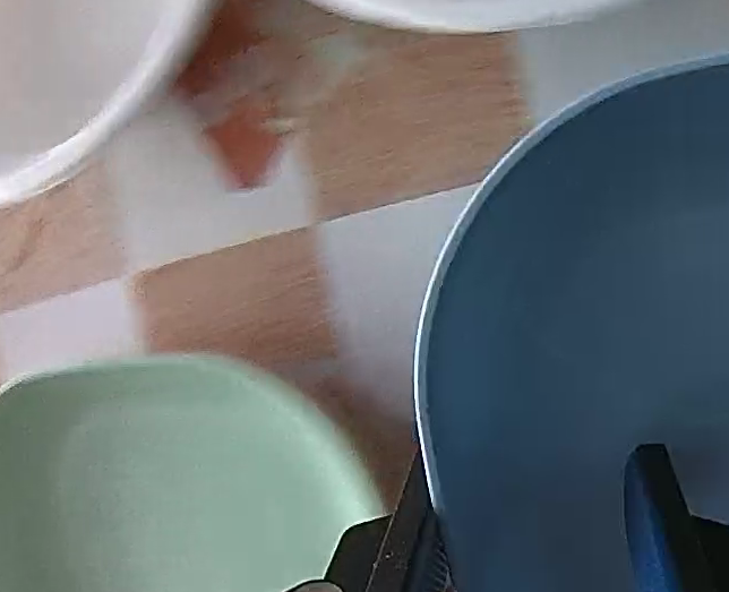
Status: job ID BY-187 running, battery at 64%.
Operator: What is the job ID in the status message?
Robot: The job ID is BY-187.
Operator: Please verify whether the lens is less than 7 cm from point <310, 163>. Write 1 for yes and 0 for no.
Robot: 0
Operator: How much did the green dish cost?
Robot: Can't tell from the photo
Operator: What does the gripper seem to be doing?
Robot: Gripping a dish by its rim
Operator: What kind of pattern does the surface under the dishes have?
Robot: It has a checkered pattern of white and wood-look brown squares.
